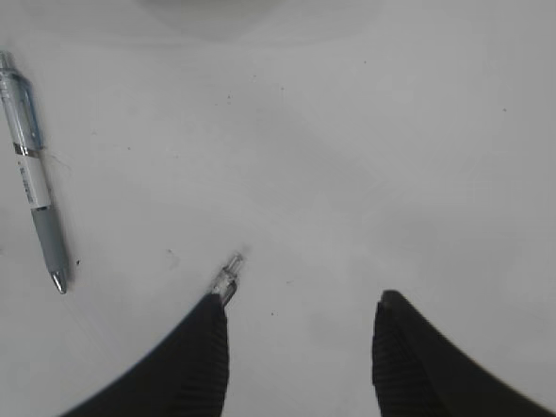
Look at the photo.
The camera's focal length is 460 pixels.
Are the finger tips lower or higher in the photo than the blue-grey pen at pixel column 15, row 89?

The finger tips are lower in the photo.

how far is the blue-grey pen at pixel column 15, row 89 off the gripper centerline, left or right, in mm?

Something like 164 millimetres left.

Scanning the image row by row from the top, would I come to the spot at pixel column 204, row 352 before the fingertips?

No.

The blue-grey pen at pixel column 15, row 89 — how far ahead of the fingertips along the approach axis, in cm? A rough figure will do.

The blue-grey pen at pixel column 15, row 89: 18 centimetres.

